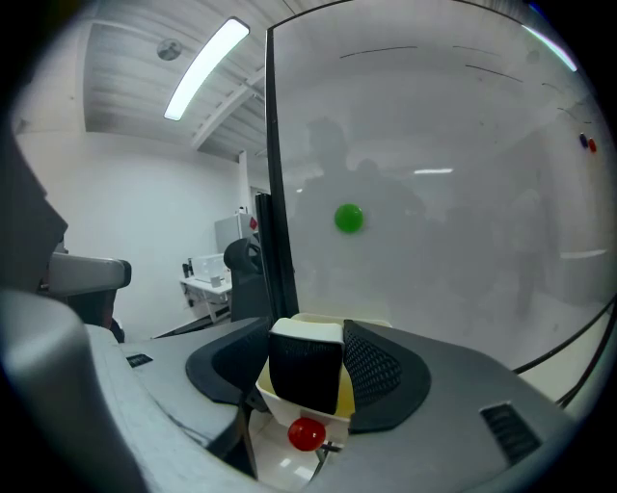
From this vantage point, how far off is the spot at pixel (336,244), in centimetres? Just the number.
17.2
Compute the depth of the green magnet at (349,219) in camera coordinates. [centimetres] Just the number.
15.9
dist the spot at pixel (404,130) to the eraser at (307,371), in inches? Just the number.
9.7
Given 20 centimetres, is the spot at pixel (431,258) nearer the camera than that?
Yep.
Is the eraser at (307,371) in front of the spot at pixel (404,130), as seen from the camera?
Yep.
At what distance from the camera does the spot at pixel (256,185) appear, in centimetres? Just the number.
275.7
